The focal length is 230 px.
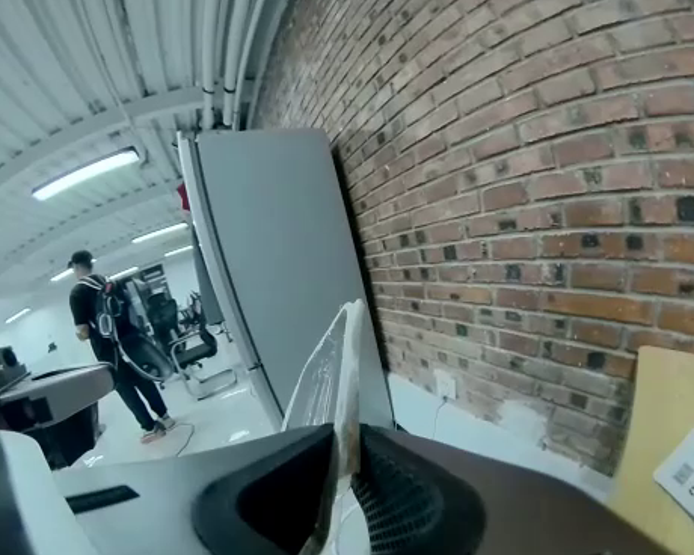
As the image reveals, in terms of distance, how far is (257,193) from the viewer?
74.8 centimetres

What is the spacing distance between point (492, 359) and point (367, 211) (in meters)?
0.69

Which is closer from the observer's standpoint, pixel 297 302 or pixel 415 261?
pixel 415 261

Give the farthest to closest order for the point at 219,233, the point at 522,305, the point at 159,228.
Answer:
1. the point at 159,228
2. the point at 219,233
3. the point at 522,305

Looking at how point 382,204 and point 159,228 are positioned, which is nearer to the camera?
point 382,204

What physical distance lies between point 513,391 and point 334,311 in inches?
26.32

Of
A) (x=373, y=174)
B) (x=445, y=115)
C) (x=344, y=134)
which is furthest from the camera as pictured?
(x=344, y=134)

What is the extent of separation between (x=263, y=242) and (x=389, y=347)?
715mm

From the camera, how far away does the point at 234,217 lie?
712 millimetres

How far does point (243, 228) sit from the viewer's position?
0.73m

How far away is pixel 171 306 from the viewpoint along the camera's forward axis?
2526 millimetres

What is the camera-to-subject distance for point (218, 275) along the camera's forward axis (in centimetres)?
68.2

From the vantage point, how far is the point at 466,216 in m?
0.54

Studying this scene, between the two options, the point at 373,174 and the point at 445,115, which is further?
the point at 373,174

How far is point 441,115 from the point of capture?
51.1cm

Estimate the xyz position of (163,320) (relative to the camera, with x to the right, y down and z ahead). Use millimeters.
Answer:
(-2308, 466, 2376)

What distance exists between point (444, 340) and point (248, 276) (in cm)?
69.2

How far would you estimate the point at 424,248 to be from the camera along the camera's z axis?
2.284 feet

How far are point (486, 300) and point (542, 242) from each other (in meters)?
0.21

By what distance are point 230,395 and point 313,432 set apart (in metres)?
2.27

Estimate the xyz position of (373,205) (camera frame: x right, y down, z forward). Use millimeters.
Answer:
(99, -273, 858)

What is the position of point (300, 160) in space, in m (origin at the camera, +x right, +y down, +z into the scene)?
(-0.171, -0.446, 0.827)

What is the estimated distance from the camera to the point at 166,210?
3.60 metres
